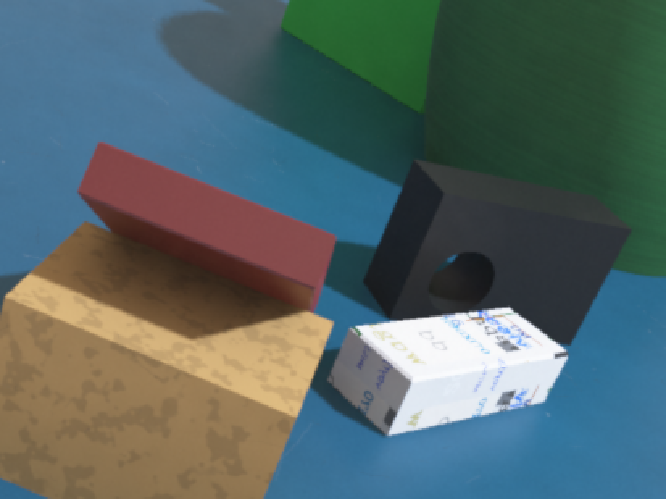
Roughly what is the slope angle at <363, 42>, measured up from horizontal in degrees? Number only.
90
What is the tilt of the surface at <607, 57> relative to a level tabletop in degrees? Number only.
84
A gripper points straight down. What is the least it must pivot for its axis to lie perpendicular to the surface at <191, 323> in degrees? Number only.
0
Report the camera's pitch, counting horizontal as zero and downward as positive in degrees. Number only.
22
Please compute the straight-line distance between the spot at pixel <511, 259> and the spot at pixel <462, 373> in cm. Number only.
7
